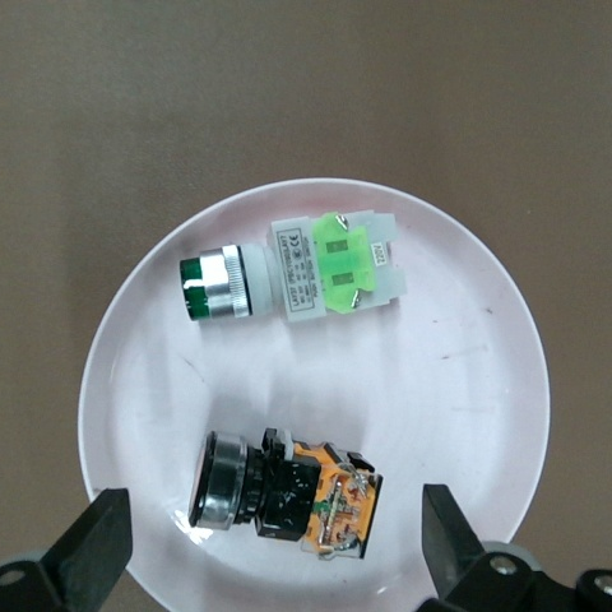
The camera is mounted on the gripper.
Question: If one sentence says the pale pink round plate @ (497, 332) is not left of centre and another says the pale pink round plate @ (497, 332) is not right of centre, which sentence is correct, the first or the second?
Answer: The first.

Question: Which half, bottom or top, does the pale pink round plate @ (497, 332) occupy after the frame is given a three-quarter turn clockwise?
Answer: Top.

